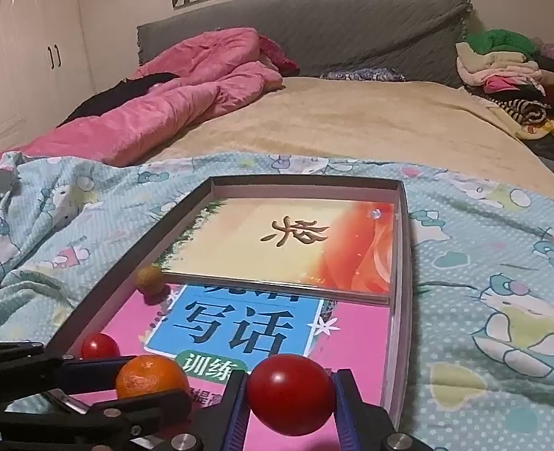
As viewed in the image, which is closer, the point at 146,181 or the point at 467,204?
the point at 467,204

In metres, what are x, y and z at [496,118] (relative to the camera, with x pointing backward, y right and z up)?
(-0.744, 0.602, 0.338)

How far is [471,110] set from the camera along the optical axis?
77.1cm

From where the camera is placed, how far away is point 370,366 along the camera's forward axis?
0.554 feet

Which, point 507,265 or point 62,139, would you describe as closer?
point 507,265

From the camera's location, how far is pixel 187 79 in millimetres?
1338

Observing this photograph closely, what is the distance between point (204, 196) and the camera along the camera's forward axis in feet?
1.23

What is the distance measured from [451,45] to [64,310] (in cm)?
202.9

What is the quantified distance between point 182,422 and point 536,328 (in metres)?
0.22

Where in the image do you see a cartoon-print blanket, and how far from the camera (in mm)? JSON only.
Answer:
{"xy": [536, 305], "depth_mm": 169}

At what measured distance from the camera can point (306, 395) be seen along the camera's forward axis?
0.09 metres

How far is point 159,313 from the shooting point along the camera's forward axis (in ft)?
0.77

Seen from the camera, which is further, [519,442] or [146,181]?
[146,181]

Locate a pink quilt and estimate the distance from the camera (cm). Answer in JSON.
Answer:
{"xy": [169, 102], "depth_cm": 76.8}

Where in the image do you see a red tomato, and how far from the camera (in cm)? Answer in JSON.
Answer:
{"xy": [292, 394], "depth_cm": 9.4}

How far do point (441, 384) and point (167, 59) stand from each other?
197.9 centimetres

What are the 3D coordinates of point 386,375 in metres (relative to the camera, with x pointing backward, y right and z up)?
(-0.158, 0.060, -0.080)

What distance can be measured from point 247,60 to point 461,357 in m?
1.63

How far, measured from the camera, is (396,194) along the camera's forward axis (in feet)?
1.06

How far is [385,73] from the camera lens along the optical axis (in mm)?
1531
